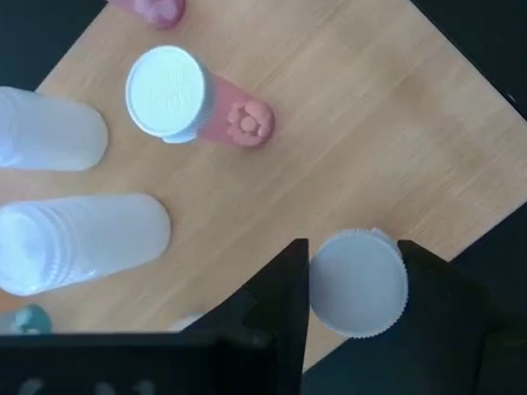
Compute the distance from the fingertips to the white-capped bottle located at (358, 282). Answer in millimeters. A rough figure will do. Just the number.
20

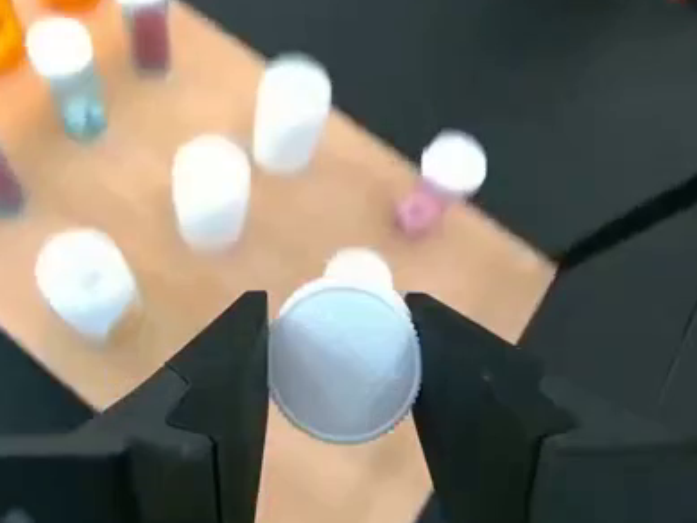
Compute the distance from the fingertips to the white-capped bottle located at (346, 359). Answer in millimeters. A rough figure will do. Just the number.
18

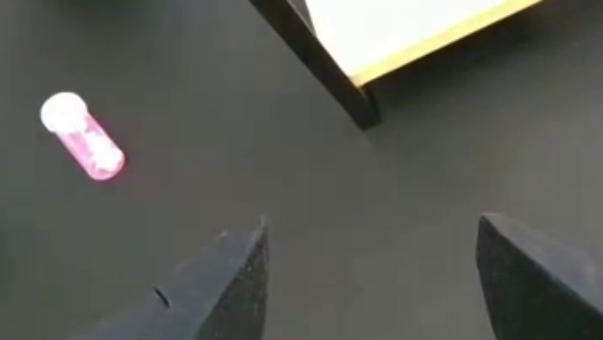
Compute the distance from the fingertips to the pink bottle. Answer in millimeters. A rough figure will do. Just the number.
276

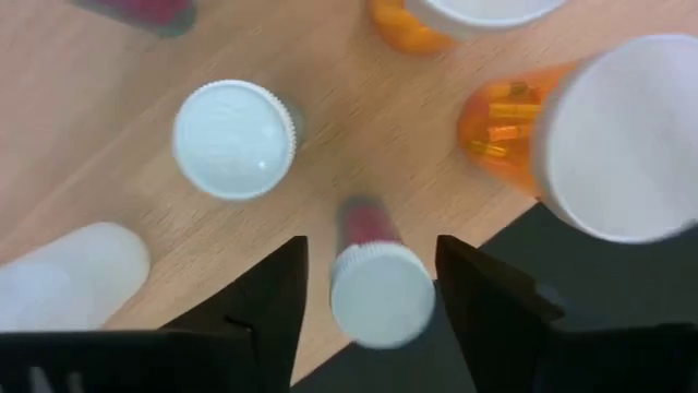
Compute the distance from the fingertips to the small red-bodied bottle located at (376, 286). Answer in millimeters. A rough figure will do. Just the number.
23

